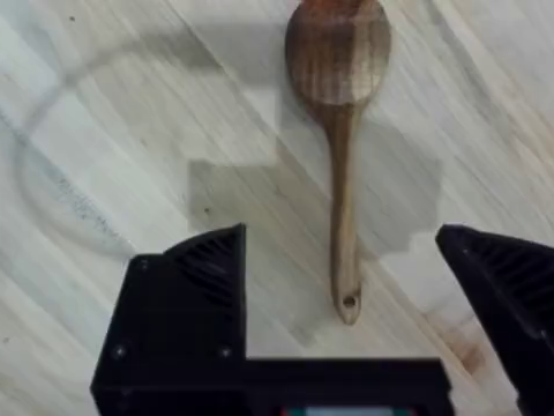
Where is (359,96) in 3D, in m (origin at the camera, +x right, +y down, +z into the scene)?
(0.057, -0.077, 0.298)

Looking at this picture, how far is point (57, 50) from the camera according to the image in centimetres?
28.3

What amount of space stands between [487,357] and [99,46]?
38.4 centimetres

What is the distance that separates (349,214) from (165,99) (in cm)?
15.7

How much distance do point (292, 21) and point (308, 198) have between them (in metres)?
0.123

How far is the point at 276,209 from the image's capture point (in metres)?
0.318

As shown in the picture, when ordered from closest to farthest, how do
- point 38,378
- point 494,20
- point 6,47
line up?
1. point 6,47
2. point 494,20
3. point 38,378

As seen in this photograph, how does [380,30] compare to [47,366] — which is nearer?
[380,30]

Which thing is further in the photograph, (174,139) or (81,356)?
(81,356)

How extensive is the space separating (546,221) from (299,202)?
0.191 meters

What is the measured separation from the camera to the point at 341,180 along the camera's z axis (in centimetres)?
31.4

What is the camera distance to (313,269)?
1.083 feet

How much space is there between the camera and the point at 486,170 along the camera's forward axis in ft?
1.071

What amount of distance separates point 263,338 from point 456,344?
15.7 cm

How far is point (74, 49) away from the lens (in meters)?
0.284

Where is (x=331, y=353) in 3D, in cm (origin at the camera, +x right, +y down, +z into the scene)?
(4.4, 11.8, 34.6)

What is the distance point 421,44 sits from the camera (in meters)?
0.305

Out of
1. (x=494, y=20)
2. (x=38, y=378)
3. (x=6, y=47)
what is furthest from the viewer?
(x=38, y=378)

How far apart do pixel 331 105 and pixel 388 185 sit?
0.245 feet

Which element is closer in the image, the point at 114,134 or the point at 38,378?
the point at 114,134

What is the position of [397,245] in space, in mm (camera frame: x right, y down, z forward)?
(93, 29, 332)

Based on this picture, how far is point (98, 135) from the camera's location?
0.296m

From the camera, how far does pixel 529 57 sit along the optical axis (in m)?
0.314
